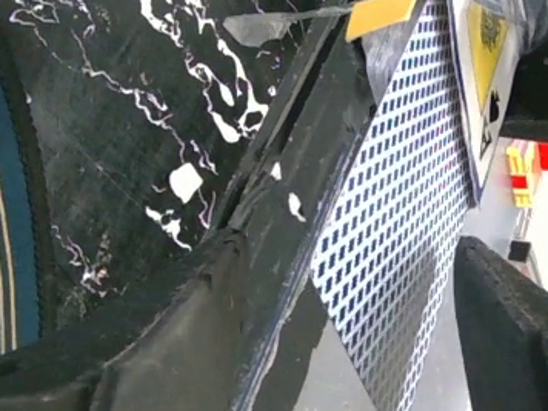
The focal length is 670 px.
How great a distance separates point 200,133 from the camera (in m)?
0.356

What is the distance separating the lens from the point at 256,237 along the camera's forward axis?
1.349 ft

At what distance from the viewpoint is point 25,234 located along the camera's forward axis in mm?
273

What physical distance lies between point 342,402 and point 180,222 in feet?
0.775

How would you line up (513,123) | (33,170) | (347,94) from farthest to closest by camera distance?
(347,94) → (33,170) → (513,123)

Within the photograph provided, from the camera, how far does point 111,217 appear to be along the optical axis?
313 millimetres

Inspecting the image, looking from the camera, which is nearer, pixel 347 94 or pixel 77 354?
pixel 77 354

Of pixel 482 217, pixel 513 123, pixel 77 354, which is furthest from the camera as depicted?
pixel 482 217

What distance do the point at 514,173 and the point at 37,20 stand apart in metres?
0.703

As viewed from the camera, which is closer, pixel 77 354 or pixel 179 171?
pixel 77 354

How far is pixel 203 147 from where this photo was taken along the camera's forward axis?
35.9 centimetres

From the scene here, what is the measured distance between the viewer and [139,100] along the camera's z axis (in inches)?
12.56

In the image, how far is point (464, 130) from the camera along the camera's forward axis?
15.4 centimetres

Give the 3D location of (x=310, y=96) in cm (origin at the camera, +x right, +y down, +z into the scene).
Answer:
(2.5, -7.3, 43.9)

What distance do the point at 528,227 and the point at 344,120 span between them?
0.525 m

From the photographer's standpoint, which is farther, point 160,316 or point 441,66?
point 441,66

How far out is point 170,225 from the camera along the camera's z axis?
13.57 inches

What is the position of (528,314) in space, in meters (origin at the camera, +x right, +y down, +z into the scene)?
(0.036, 0.016, 0.092)

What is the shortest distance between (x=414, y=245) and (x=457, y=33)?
48 mm

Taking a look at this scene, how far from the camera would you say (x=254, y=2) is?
1.250 ft

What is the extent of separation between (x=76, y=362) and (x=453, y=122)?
0.334 feet

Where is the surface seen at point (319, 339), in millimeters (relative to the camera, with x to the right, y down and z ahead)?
(33, 94, 476)

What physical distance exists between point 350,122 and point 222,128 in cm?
14.5
